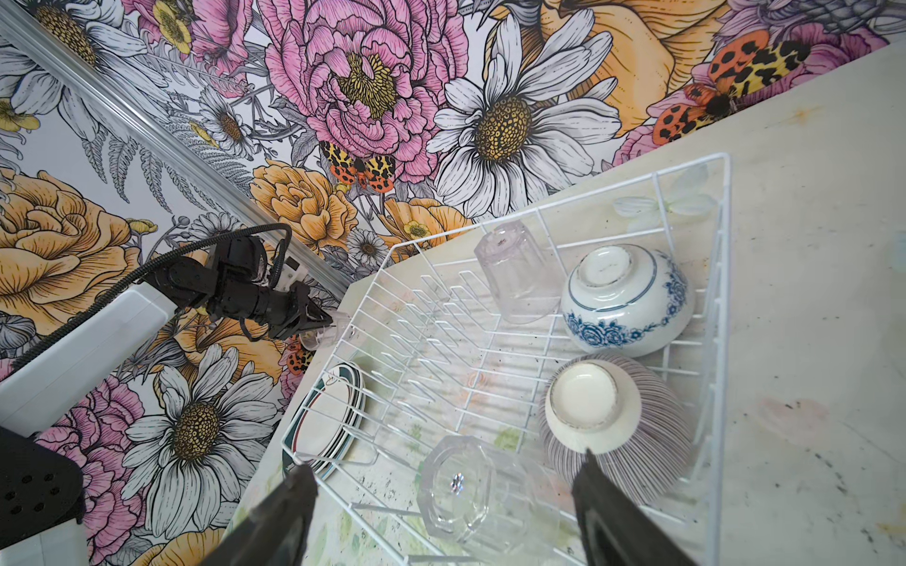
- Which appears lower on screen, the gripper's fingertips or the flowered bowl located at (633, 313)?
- The gripper's fingertips
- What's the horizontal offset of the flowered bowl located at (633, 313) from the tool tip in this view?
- Right: 16 cm
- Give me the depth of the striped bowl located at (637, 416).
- 22 cm
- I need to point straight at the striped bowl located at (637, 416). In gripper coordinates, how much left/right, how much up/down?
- Right: 14 cm and down: 8 cm
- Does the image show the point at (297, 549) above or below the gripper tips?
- Below
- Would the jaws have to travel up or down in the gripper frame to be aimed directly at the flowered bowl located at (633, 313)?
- Down
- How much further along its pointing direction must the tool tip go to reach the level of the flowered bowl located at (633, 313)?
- 17 cm
